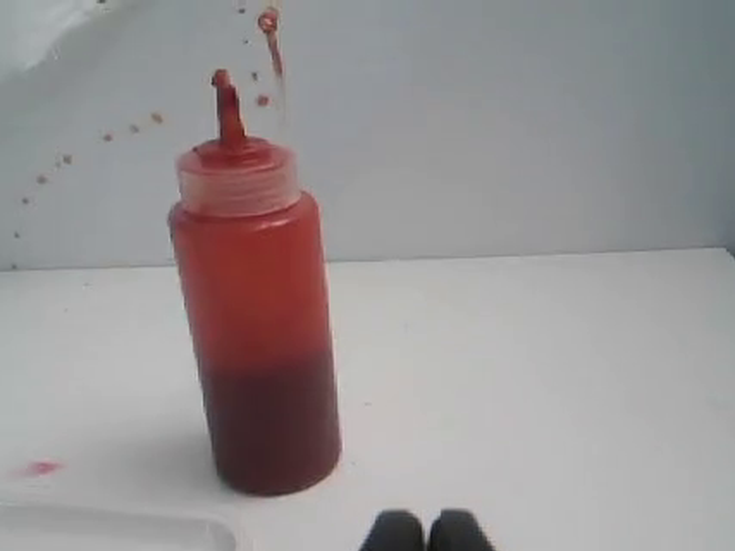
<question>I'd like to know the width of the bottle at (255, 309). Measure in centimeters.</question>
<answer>roughly 6.8cm</answer>
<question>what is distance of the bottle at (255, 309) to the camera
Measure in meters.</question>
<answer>It's about 0.400m away.</answer>
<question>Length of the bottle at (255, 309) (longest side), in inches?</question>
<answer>Maybe 8.3in.</answer>
